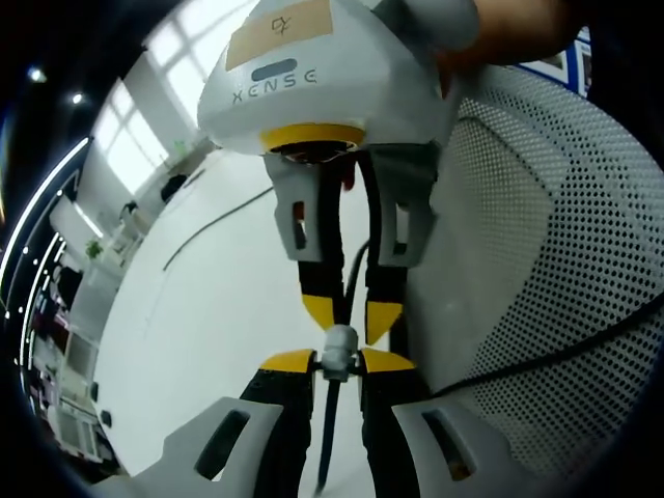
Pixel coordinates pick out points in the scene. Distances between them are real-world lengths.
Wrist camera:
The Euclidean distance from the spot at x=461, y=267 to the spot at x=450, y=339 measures 3.2 inches.
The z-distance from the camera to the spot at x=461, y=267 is 8.7 inches.
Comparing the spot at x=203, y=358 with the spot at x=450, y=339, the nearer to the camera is the spot at x=450, y=339.
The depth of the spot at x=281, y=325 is 10.8 inches.
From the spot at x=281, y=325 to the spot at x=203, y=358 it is 6.3 inches.
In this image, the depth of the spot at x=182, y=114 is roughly 65.3 inches.
